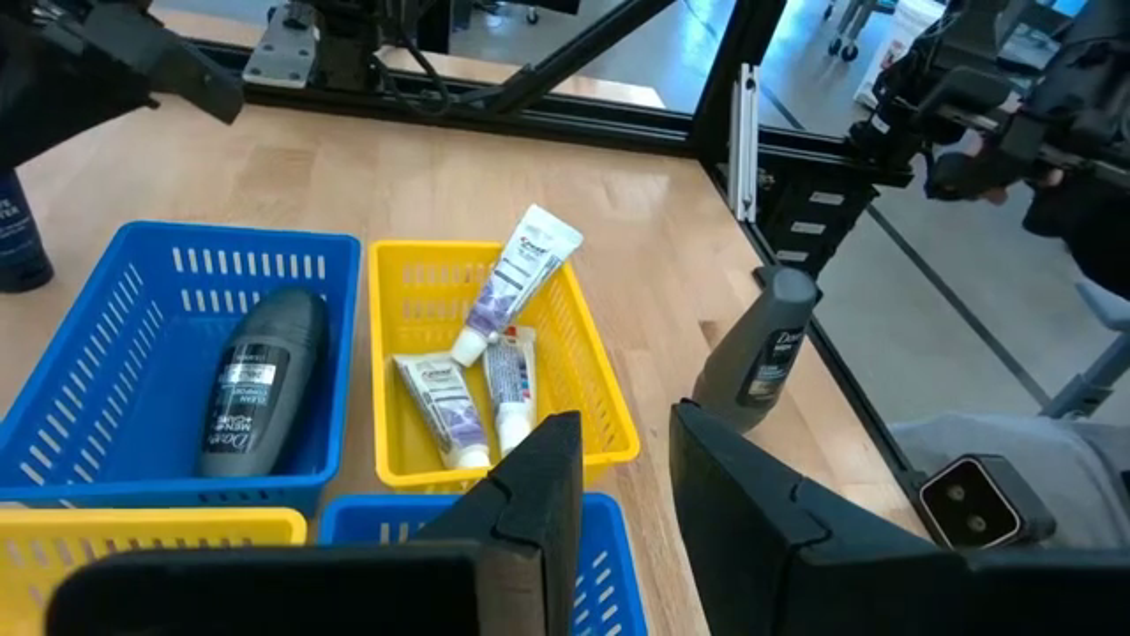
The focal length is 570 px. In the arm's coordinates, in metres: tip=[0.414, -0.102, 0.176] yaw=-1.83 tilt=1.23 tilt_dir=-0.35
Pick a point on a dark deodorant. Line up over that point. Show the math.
Dark deodorant: at (256, 382)
Where the gripper would land: below the image
Gap right in the image ≈ -0.125 m
Gap up in the image ≈ 0.109 m
Image right, in the arm's axes = (cos(yaw), sin(yaw)) = (cos(-1.83), sin(-1.83)) = (-0.256, -0.967)
Image up, in the arm's axes = (-sin(yaw), cos(yaw)) = (0.967, -0.256)
Move = gap right · image right + gap up · image up = -0.125 · (-0.256, -0.967) + 0.109 · (0.967, -0.256) = (0.137, 0.093) m
Target = tip + move = (0.414, -0.102) + (0.137, 0.093) = (0.551, -0.009) m
Length of the move = √(0.137² + 0.093²) = 0.166 m
Already lined up (within 0.02 m)? 0.166 ≥ 0.02, so no
